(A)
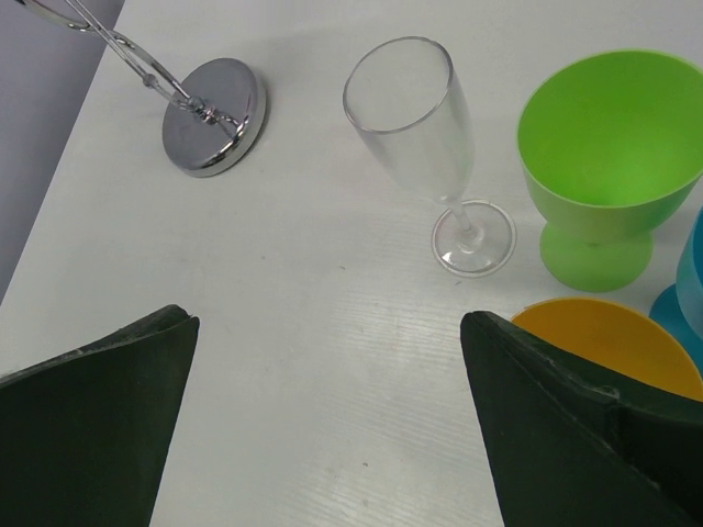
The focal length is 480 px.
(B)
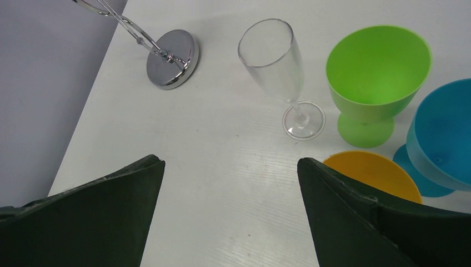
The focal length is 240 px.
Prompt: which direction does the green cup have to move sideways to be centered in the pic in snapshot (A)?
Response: left

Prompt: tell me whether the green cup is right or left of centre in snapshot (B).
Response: right

